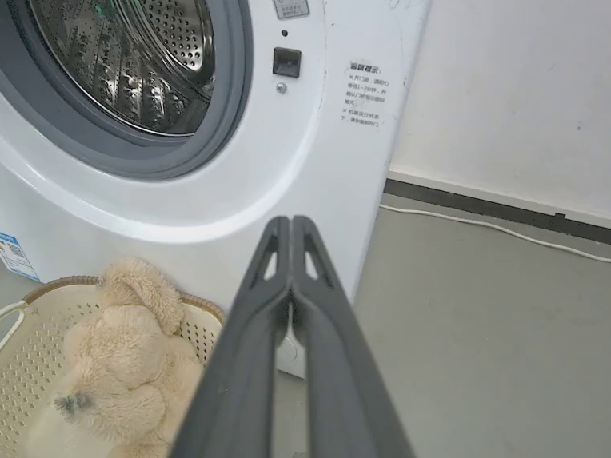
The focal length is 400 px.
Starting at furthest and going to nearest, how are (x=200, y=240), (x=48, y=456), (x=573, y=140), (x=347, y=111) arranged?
1. (x=573, y=140)
2. (x=48, y=456)
3. (x=200, y=240)
4. (x=347, y=111)

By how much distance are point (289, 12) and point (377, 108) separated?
0.317 ft

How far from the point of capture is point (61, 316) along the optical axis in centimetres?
54.4

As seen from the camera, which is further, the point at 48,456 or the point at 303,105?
the point at 48,456

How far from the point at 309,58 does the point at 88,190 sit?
0.35 metres

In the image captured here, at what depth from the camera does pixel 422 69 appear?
0.76 m

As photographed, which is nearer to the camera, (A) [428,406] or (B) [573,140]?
(A) [428,406]

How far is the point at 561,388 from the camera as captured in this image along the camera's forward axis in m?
0.65

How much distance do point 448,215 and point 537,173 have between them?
19.5 cm

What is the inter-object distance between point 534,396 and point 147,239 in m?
0.62

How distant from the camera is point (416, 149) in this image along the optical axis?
87.4 cm

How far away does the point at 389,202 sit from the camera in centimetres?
93.8

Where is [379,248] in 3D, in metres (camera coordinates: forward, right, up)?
(0.835, 0.152, -0.038)

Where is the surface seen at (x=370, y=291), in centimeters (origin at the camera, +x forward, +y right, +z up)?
(75.3, 12.0, -11.5)

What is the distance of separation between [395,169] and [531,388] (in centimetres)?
50.1

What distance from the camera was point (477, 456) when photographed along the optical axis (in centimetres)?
56.4

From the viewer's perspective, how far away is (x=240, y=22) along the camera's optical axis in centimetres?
29.5

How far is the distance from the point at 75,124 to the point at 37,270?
314 mm

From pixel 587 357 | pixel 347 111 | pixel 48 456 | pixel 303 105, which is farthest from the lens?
pixel 587 357

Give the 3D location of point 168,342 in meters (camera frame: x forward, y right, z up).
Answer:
(0.507, -0.180, -0.147)

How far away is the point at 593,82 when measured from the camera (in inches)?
27.40

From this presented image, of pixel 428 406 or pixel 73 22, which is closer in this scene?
pixel 73 22

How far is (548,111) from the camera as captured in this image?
0.75m
